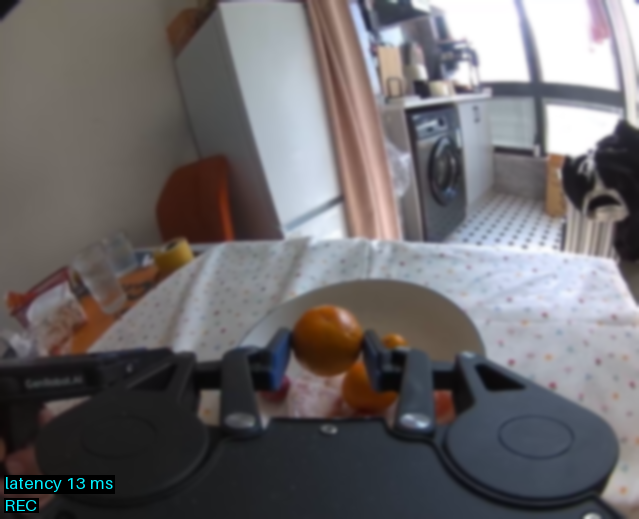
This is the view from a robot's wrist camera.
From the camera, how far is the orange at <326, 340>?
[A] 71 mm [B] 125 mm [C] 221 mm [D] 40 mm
B
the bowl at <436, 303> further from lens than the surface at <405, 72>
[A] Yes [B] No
B
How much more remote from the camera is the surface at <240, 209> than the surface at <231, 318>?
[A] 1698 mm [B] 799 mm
B
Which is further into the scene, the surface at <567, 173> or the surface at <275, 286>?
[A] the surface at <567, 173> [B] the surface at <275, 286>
A
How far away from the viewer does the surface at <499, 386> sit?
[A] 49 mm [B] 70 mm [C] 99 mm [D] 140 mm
B
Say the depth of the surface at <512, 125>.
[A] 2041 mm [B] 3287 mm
A
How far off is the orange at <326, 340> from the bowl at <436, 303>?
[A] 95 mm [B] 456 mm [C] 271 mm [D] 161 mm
D
